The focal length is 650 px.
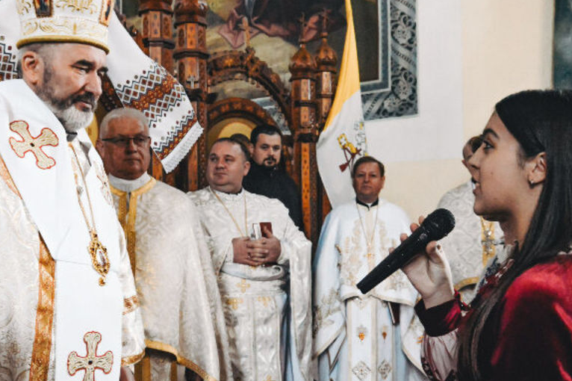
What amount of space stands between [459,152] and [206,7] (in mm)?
3522

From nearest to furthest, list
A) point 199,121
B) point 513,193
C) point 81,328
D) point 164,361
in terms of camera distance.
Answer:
point 513,193, point 81,328, point 164,361, point 199,121

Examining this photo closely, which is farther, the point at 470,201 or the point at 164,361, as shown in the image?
the point at 470,201

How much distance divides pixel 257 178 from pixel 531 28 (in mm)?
3377

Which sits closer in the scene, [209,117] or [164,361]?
[164,361]

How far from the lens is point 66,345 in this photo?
200 cm

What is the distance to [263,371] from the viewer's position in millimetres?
4053

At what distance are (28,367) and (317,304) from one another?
124 inches

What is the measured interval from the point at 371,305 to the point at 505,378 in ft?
11.7

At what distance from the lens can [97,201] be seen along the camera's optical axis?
2.29 metres

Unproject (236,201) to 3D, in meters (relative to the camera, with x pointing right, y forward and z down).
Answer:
(-0.33, 4.30, 0.07)

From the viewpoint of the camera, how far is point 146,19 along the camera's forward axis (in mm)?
4003

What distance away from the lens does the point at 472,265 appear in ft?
16.7

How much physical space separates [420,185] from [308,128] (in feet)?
6.78

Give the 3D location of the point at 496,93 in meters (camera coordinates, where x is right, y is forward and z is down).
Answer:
(2.12, 6.70, -0.98)

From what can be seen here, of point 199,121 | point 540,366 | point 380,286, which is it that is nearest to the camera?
point 540,366

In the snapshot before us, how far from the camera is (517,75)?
6605mm

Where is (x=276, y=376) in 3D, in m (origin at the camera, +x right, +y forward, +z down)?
(-0.06, 4.10, 1.18)

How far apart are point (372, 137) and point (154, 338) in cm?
454

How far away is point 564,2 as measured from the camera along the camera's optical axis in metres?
6.21

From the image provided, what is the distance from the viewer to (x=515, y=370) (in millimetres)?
1327

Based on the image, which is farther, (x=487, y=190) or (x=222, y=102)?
(x=222, y=102)

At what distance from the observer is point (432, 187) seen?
22.6 ft
